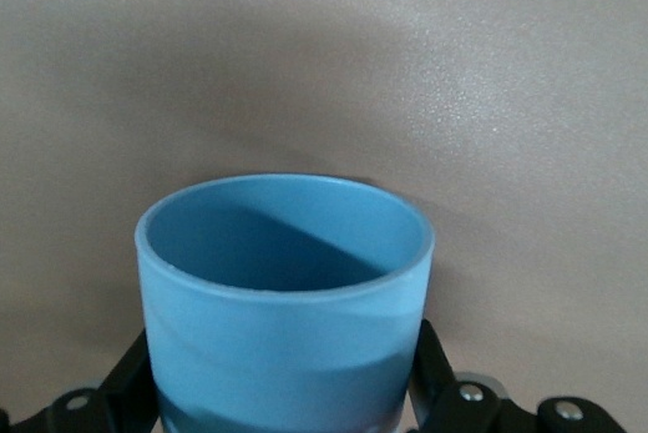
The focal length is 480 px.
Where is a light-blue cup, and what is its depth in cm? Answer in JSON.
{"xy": [285, 280], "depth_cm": 17.0}
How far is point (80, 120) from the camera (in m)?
0.164
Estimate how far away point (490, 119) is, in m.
0.159
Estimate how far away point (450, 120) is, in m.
0.160
